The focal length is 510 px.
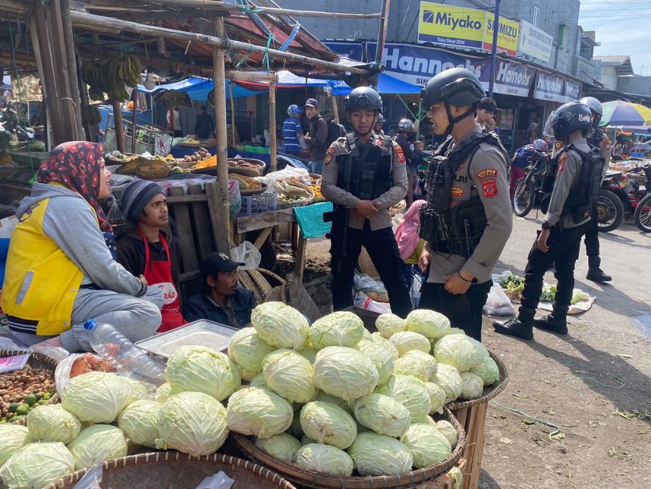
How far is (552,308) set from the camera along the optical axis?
5515 millimetres

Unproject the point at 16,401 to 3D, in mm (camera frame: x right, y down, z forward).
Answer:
(-1442, 730, 2424)

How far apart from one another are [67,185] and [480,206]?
254 centimetres

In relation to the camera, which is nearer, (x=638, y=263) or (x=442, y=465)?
(x=442, y=465)

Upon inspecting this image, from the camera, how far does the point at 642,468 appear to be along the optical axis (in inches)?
130

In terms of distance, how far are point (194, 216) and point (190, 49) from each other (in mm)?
3121

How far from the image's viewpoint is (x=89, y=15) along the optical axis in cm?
361

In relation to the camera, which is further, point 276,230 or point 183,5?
point 276,230

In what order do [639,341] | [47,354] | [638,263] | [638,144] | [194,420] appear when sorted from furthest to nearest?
[638,144] > [638,263] > [639,341] > [47,354] > [194,420]

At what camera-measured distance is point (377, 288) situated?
5.64 meters

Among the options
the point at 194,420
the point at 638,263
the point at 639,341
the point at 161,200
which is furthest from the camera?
the point at 638,263

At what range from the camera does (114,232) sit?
13.5 feet

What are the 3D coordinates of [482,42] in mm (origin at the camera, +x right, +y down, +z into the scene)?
(4700, -6038, 15032)

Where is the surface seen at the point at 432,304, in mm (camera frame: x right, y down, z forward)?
(747, 417, 3581)

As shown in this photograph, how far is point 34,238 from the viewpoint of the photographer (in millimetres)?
2994

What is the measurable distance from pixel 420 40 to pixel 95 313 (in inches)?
514

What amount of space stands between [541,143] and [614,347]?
24.9ft

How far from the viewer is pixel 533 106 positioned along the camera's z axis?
71.3 feet

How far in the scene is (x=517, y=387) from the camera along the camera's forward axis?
14.1ft

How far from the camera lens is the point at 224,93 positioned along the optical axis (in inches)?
172

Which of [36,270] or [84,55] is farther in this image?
[84,55]

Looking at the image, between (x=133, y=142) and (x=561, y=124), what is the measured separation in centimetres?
667

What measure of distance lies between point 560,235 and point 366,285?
2044 mm
